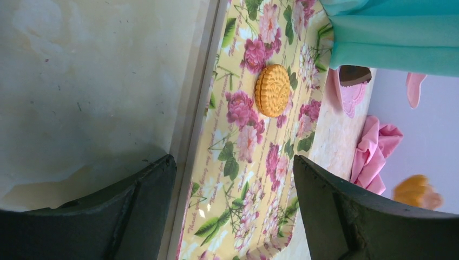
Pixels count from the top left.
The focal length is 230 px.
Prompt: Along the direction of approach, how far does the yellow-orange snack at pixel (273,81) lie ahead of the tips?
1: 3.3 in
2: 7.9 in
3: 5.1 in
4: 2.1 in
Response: 1

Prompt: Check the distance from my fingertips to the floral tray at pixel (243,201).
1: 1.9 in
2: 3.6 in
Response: 2

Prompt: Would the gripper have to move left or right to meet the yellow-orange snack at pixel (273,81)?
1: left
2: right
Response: 2

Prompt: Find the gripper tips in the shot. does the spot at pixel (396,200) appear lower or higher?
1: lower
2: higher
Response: 1

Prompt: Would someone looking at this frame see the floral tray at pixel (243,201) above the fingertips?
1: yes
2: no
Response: 2

